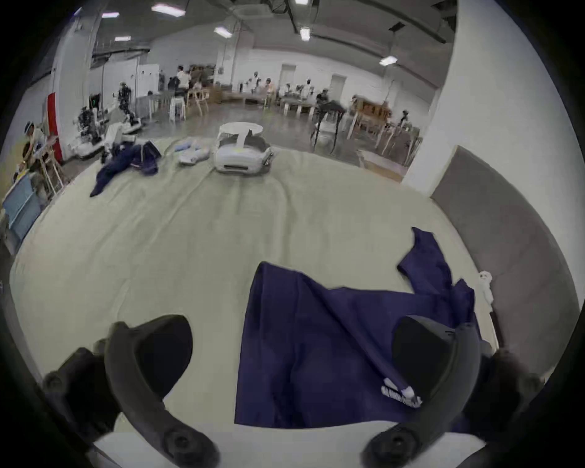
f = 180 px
**Question:** how far the spot at [343, 225] from the spot at [240, 181]
a: 519 mm b: 320 mm
**Answer:** b: 320 mm

**Question:** For my depth test, please say which of the spot at [279, 244] and the spot at [343, 225] is the farther object.
a: the spot at [279, 244] b: the spot at [343, 225]
**Answer:** b: the spot at [343, 225]

**Question:** Quick check: how far is the spot at [279, 244] from the spot at [185, 288]?
a: 198 mm b: 111 mm c: 35 mm d: 63 mm
**Answer:** a: 198 mm

**Question:** Camera-to-spot at [205, 115] range?
a: 1608 mm b: 3162 mm c: 818 mm
**Answer:** b: 3162 mm

**Question:** Is distance camera to the spot at [155, 128] smaller than 1000 mm?
a: Yes b: No
**Answer:** b: No

**Question:** How far away does the spot at [240, 181] sit from the point where this was shot?
a: 892 mm b: 271 mm c: 492 mm d: 1618 mm
**Answer:** c: 492 mm

